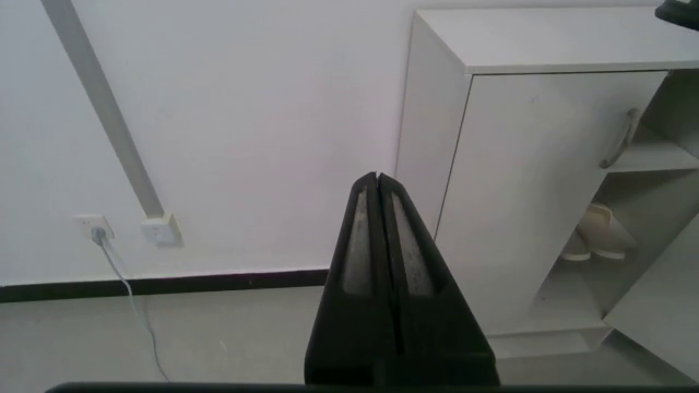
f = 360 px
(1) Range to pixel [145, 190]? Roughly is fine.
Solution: 30 inches.
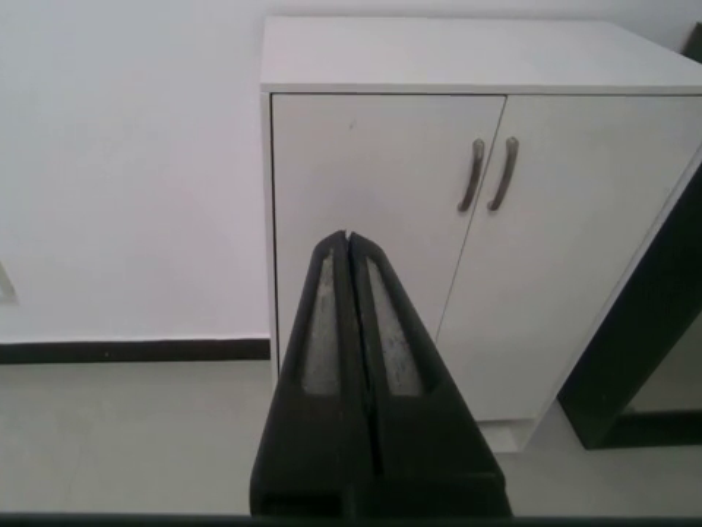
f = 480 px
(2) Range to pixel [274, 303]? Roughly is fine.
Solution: 24 inches.
